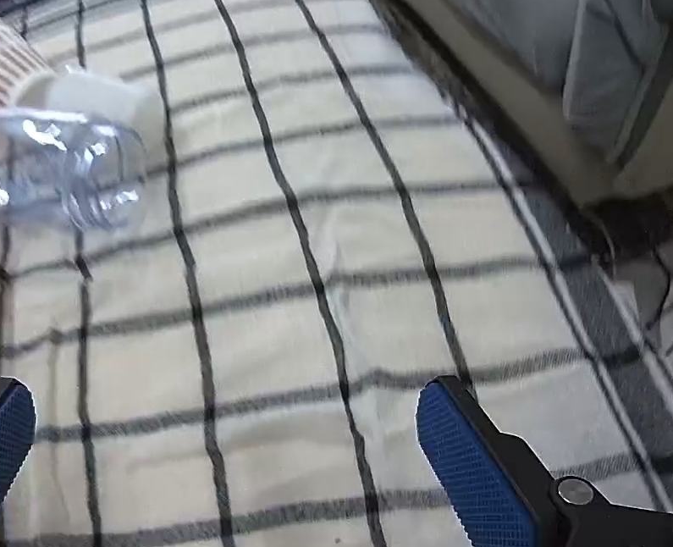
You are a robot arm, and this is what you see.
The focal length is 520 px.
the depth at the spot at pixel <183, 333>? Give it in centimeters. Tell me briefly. About 23.7 cm.
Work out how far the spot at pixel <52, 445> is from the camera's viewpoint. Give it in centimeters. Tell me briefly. About 20.6 cm.
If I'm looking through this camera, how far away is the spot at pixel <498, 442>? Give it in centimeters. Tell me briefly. Close to 9.2 cm.
